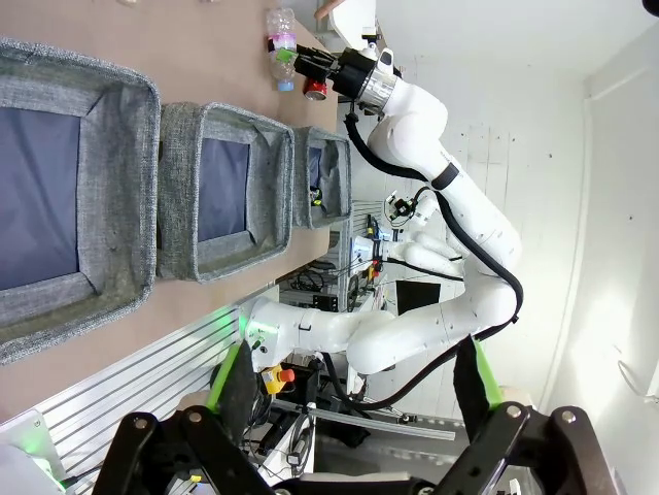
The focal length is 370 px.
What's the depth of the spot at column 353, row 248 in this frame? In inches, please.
83.0 inches
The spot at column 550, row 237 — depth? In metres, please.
3.518 metres
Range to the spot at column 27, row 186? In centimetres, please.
25.6 centimetres
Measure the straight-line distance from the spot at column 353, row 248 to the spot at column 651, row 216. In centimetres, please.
224.6 centimetres
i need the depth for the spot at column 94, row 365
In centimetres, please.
35.6 centimetres
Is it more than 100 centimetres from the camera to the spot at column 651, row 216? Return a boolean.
true
